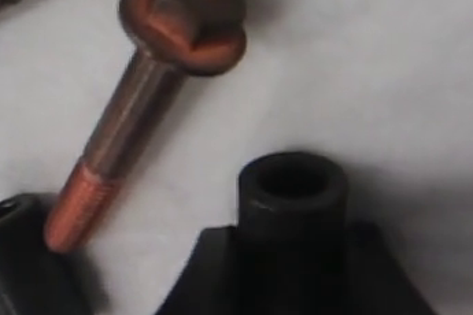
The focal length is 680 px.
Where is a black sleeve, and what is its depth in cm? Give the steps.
Position in the image: (292, 265)
Endpoints: (239, 262), (346, 264)
Size in pixels = √((346 - 239)² + (264 - 262)²) = 107 px
Real size ≈ 1.6 cm
Distance from the camera = focal length × real size / size in pixels = 680 × 1.6 / 107 = 10.2 cm
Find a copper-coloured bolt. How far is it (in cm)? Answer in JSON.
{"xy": [147, 84], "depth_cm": 10.1}
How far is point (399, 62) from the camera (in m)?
0.100
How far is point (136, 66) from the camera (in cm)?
10.1
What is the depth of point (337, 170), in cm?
10.7
